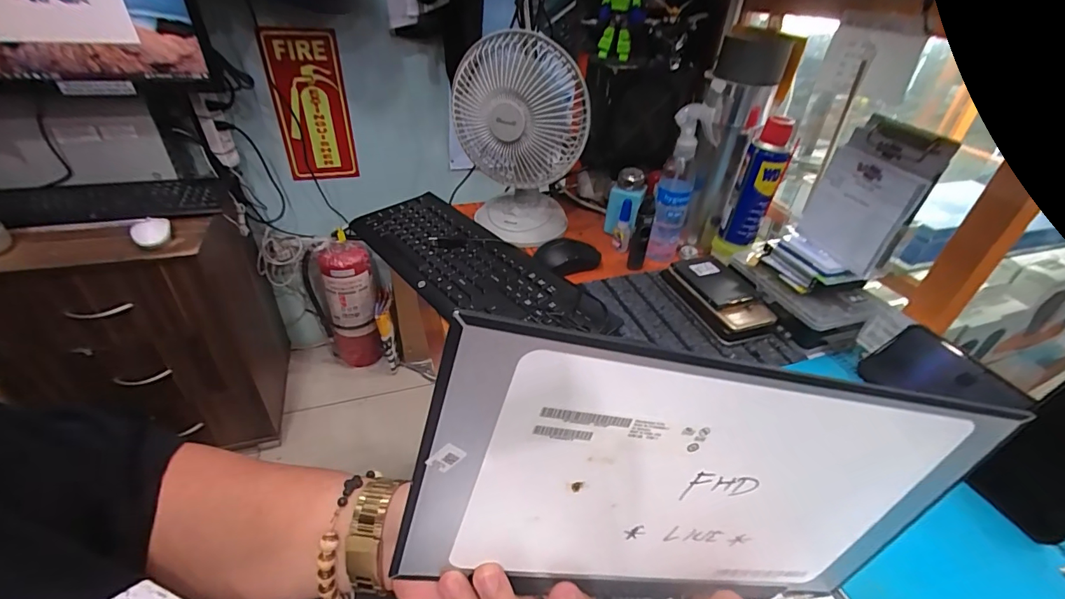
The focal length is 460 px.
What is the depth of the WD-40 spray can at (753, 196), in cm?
59.1
